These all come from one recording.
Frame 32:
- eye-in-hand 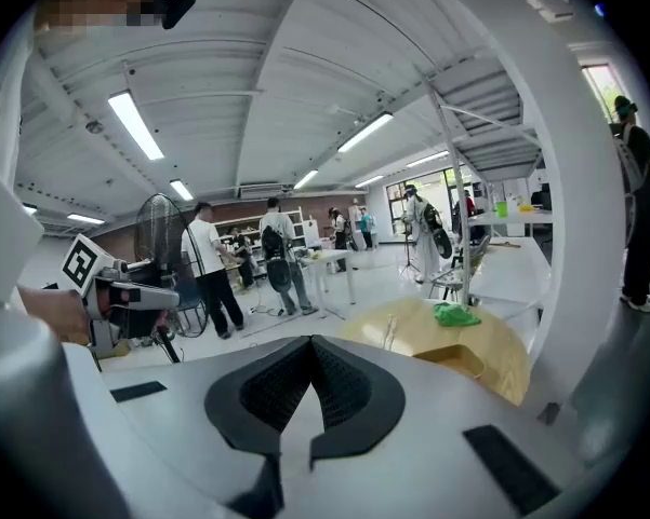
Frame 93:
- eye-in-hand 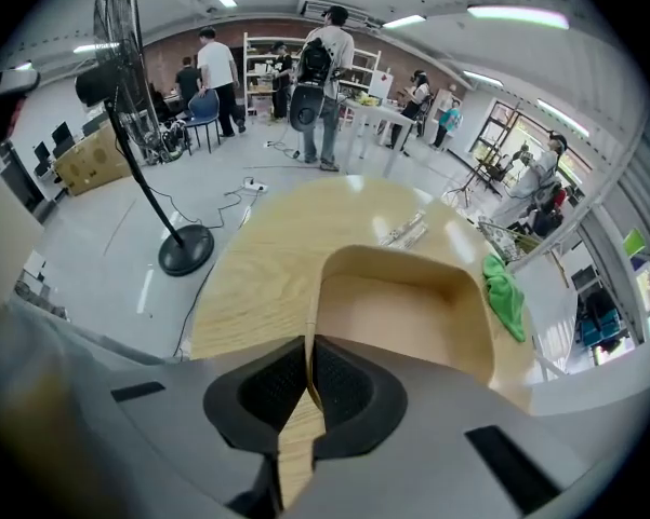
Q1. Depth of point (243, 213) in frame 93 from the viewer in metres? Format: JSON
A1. {"result_m": 1.26}

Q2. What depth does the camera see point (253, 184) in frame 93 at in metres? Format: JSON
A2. {"result_m": 1.47}

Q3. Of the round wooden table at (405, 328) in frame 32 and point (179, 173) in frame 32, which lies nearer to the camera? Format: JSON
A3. {"result": "round wooden table at (405, 328) in frame 32"}

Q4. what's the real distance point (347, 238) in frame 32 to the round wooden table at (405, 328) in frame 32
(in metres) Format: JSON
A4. {"result_m": 3.59}

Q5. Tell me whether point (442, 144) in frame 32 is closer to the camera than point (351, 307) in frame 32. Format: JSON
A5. {"result": false}

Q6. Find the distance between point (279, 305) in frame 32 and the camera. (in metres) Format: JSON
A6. {"result_m": 2.64}

